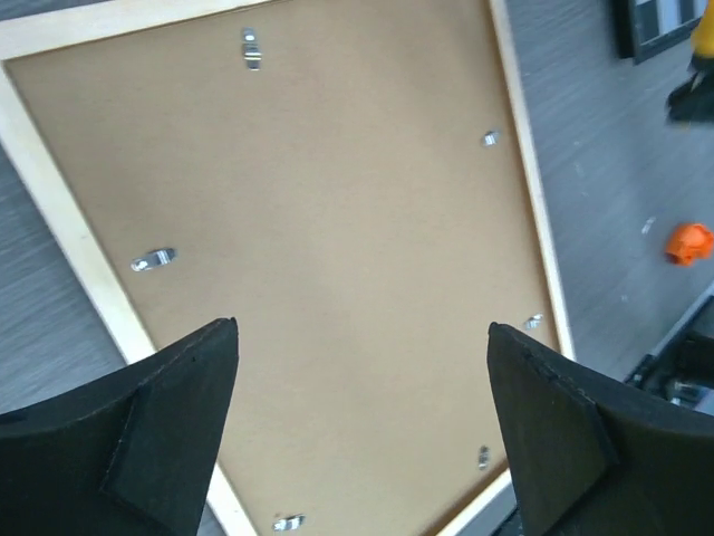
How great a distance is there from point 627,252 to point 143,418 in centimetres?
54.8

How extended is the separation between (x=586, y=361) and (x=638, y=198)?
0.187m

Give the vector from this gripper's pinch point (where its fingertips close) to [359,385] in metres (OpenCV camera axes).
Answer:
(0.001, 0.065, 0.195)

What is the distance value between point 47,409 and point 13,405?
210mm

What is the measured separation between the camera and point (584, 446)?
0.081 m

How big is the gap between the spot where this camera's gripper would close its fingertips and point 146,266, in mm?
160

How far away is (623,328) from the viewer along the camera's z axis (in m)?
0.533

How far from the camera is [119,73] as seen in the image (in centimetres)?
24.1

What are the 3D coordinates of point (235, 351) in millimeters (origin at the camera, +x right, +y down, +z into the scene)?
(-37, 26, 150)

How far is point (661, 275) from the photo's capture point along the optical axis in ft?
1.848

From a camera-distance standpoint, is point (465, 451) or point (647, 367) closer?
point (465, 451)

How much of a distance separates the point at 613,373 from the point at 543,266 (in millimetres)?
197

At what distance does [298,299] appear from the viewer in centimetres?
30.9

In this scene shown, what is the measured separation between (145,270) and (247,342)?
73 millimetres

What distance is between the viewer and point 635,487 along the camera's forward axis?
0.215 feet

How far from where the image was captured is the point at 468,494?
424 mm

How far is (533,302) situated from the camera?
1.430ft

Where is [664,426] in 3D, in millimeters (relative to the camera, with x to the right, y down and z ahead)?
(43, 22, 66)

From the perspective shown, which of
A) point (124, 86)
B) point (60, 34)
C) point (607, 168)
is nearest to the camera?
point (60, 34)

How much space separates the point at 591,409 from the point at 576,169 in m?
0.427

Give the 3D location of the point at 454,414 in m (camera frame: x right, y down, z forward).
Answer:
(0.082, 0.123, 0.401)

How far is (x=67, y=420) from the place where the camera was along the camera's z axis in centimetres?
7.1

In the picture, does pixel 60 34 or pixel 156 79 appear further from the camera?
pixel 156 79

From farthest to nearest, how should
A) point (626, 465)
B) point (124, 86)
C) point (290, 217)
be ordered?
point (290, 217) → point (124, 86) → point (626, 465)

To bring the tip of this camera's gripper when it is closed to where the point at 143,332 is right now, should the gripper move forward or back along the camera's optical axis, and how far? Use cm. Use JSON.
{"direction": "forward", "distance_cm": 11.3}

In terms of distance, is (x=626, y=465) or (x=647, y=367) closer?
(x=626, y=465)

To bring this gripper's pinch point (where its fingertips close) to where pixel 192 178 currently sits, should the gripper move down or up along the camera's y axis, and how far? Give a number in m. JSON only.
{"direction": "up", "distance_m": 0.068}
